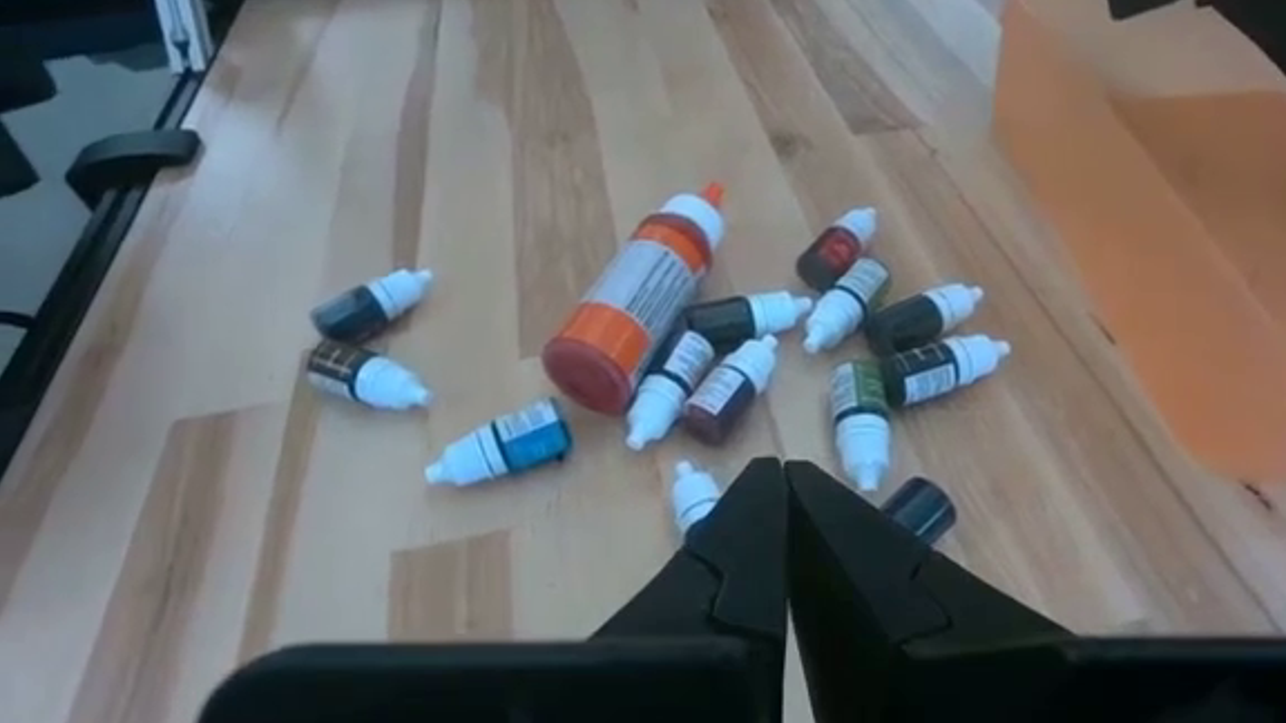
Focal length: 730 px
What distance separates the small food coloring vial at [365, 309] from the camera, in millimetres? 286 mm
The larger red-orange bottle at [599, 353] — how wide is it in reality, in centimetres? 3.1 cm
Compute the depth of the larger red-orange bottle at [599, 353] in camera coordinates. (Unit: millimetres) 246 mm
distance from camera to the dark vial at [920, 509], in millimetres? 218 mm
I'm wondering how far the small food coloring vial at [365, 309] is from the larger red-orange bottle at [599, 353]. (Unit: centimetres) 10.8 cm
